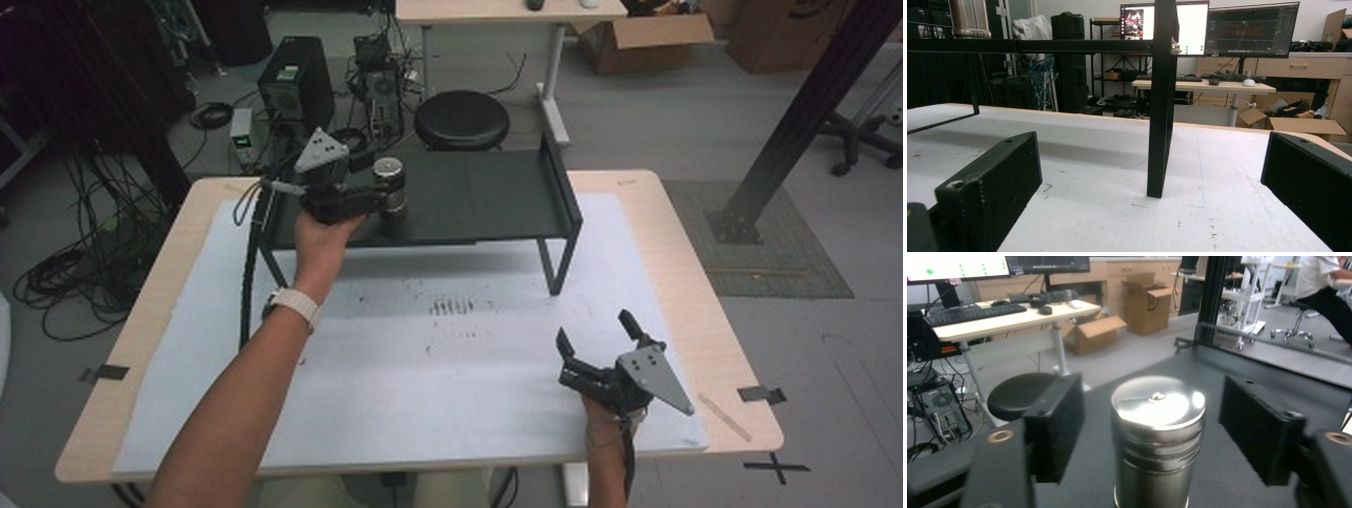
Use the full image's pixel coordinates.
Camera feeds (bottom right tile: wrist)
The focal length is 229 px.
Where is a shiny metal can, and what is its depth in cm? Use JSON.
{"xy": [1157, 439], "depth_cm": 8.2}
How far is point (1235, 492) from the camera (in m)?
0.14
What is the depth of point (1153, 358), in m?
2.18
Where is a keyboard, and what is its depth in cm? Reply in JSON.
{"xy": [975, 314], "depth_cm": 111.3}
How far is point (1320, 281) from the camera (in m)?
2.22
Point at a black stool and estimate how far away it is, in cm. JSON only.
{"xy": [1020, 394], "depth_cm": 90.4}
